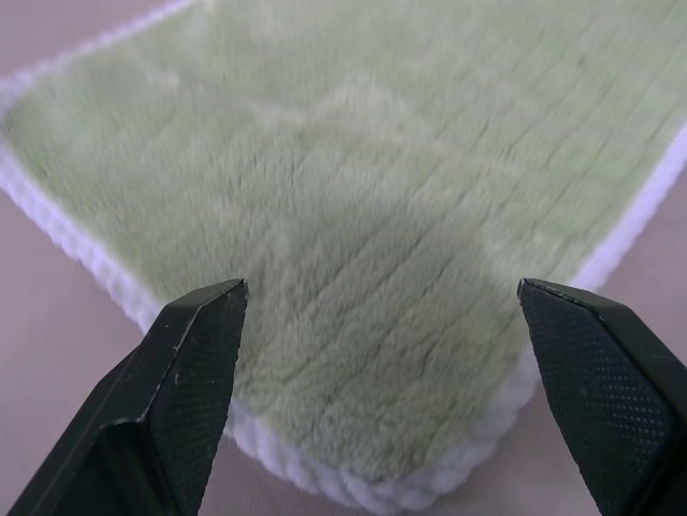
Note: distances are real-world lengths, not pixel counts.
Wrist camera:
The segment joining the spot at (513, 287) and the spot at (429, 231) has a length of three centimetres.
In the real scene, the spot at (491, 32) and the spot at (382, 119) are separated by eight centimetres, point to point.
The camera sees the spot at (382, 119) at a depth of fifteen centimetres.
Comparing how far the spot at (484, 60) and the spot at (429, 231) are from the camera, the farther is the spot at (484, 60).
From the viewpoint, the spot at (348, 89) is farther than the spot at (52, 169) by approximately two centimetres.
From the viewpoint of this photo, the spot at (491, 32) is eighteen centimetres away.
